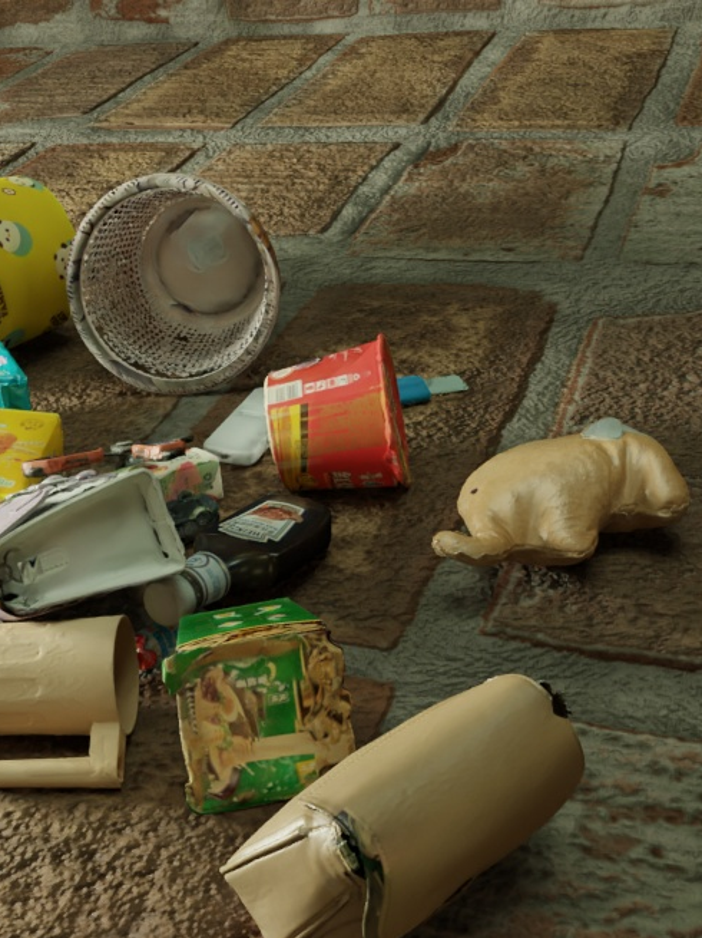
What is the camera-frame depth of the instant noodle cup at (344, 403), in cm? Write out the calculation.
Edge pixels: (380, 333), (379, 488)
Real size parallel to the image plane ≈ 13.7 cm
Size in the image = √((380 − 379)² + (488 − 333)²) = 155 px
Focal length ≈ 1310 px
Depth = focal length × real size ÷ size in the image = 1310 × 13.7 ÷ 155 = 115.8 cm
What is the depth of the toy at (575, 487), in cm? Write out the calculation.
Edge pixels: (430, 542), (690, 493)
Real size parallel to the image plane ≈ 21.0 cm
Size in the image = √((690 − 430)² + (542 − 493)²) = 265 px
Depth = focal length × real size ÷ size in the image = 1310 × 21.0 ÷ 265 = 103.8 cm
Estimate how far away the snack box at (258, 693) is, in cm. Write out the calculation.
Edge pixels: (241, 605), (279, 802)
Real size parallel to the image plane ≈ 13.4 cm
Size in the image = √((279 − 241)² + (802 − 605)²) = 201 px
Depth = focal length × real size ÷ size in the image = 1310 × 13.4 ÷ 201 = 87.3 cm
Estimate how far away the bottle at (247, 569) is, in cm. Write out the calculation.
Edge pixels: (145, 613), (329, 510)
Real size parallel to the image plane ≈ 16.6 cm
Size in the image = √((329 − 145)² + (613 − 510)²) = 211 px
Depth = focal length × real size ÷ size in the image = 1310 × 16.6 ÷ 211 = 103.1 cm
